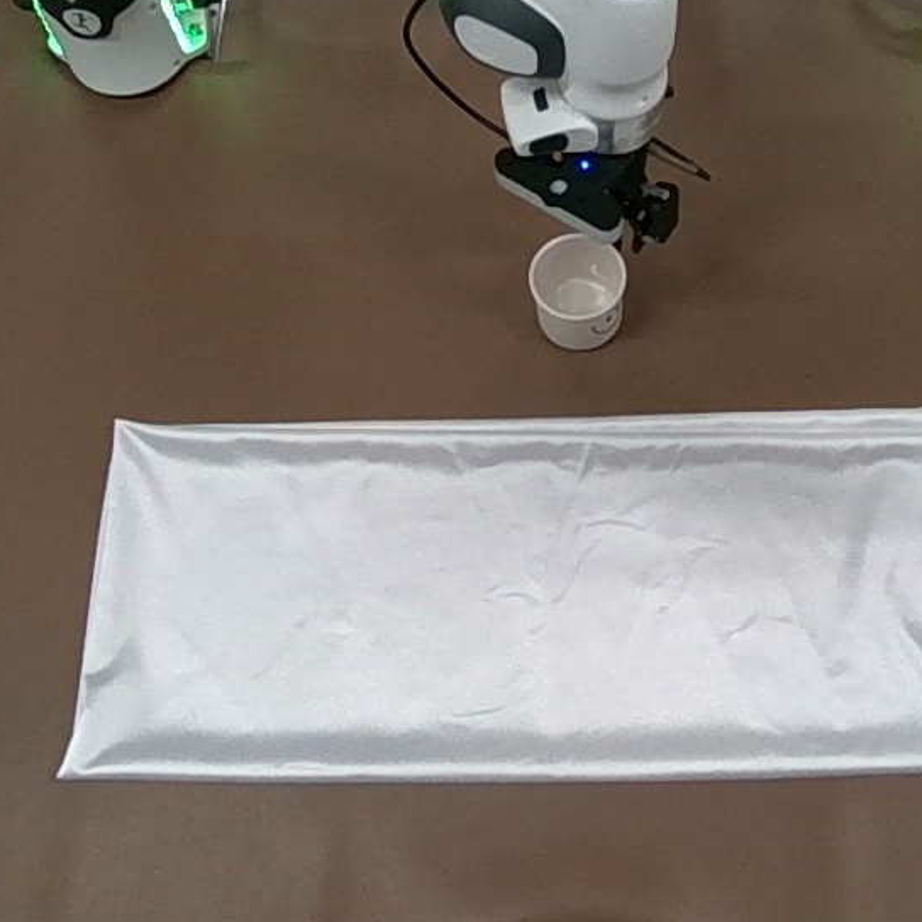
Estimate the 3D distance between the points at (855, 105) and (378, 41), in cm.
54.7
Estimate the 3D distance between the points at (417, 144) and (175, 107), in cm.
28.1
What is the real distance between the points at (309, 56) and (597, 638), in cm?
74.6
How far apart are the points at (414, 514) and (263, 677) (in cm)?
20.6
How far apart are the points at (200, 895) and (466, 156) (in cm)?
78.5
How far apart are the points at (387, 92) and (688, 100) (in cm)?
34.2
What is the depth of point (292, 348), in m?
1.17
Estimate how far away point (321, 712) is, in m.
1.03
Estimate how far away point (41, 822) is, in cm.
101.1
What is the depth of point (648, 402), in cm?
113.5
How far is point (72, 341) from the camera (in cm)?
117.1
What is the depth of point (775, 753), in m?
1.00
